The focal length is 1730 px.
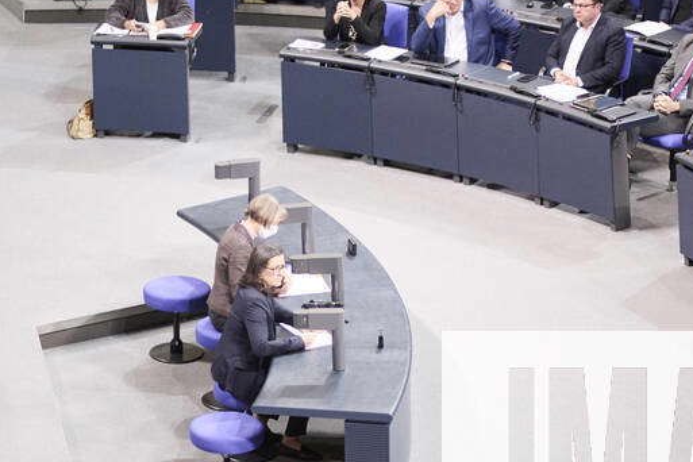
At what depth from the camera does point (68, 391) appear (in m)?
10.3

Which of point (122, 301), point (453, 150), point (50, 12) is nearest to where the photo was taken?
point (122, 301)

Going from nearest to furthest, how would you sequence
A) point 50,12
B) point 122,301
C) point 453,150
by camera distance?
point 122,301 < point 453,150 < point 50,12

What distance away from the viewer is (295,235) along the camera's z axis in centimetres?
1069

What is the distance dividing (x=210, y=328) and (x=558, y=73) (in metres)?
4.10

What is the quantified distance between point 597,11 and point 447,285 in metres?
2.89

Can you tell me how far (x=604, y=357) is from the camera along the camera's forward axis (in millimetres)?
10343

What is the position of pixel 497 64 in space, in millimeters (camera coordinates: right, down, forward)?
(1247, -1374, 14357)

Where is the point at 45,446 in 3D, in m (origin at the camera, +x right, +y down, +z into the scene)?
(-1.59, 1.14, 9.05)

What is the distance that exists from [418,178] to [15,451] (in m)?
5.12

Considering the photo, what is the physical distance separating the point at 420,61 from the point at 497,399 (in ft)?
13.4

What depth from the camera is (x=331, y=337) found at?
29.9 ft

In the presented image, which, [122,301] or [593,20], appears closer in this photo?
[122,301]

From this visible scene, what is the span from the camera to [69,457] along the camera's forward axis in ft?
29.6

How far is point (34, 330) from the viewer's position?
10.4 metres

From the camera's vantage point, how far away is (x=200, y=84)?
1516 centimetres

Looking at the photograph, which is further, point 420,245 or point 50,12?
point 50,12

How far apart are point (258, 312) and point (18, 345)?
1944 mm

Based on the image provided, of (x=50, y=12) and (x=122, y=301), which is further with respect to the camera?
(x=50, y=12)

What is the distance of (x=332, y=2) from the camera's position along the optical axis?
589 inches

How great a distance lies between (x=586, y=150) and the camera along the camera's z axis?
12196 mm

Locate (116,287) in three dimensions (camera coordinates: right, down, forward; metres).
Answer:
(-1.48, 0.36, 11.10)

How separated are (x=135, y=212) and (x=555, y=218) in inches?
119
